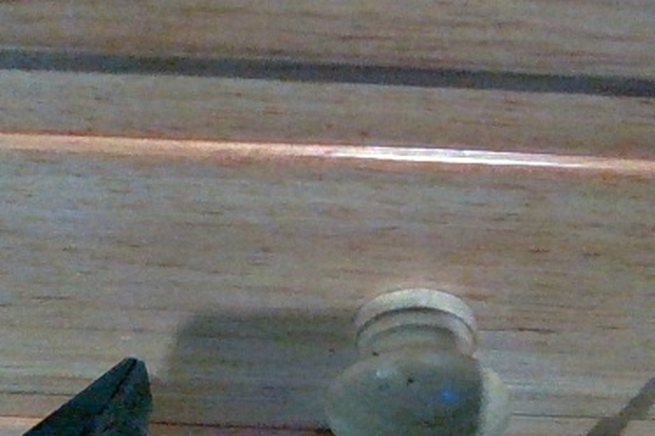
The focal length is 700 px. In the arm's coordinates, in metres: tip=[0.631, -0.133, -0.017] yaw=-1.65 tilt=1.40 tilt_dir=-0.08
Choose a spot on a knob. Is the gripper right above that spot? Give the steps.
Knob: at (415, 400)
Spot straight below the gripper: (424, 390)
Gap right in the image ≈ -0.003 m
Gap up in the image ≈ -0.010 m
Image right, in the arm's axes = (cos(yaw), sin(yaw)) = (cos(-1.65), sin(-1.65)) = (-0.079, -0.997)
Image up, in the arm's axes = (-sin(yaw), cos(yaw)) = (0.997, -0.079)
Move = gap right * image right + gap up * image up = -0.003 * (-0.079, -0.997) + (-0.010) * (0.997, -0.079) = (-0.010, 0.004) m
Goal = tip + move = (0.631, -0.133) + (-0.010, 0.004) = (0.621, -0.129) m
Distance to move = sqrt((-0.010)^2 + 0.004^2) = 0.011 m
Lined up (within 0.02 m)? 0.011 < 0.02, so yes
